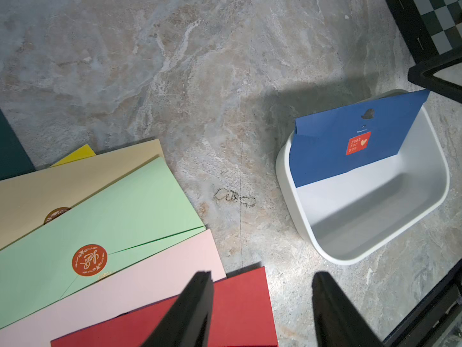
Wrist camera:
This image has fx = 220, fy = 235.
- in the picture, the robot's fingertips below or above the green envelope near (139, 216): below
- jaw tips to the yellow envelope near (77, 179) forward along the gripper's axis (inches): 5.5
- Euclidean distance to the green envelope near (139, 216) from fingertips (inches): 8.1
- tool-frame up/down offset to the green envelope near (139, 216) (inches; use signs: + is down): 3.1
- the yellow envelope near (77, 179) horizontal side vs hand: left
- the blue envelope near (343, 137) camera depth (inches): 10.8
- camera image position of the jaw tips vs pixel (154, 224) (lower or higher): lower
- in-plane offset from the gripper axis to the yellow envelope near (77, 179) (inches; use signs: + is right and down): (-8.0, 1.5)
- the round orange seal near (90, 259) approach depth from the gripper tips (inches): 3.8
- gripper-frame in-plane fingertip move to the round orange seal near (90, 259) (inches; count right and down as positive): (-7.2, 4.2)
